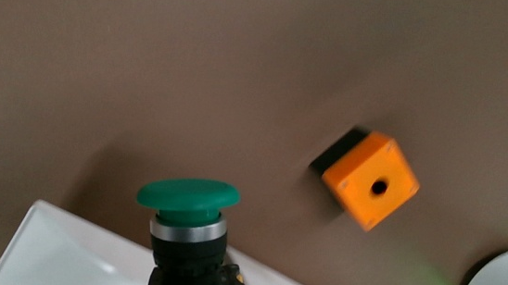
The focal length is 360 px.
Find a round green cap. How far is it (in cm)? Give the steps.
Location: (185, 203)
Endpoints: (139, 202), (236, 202)
Span in pixels = 236 - 139 = 97 px
True span ≈ 3.6 cm
Depth = focal length * true span / span in pixels = 360 * 3.6 / 97 = 13.4 cm
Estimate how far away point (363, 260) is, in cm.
50.3
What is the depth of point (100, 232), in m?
0.32
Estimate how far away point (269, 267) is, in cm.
46.7
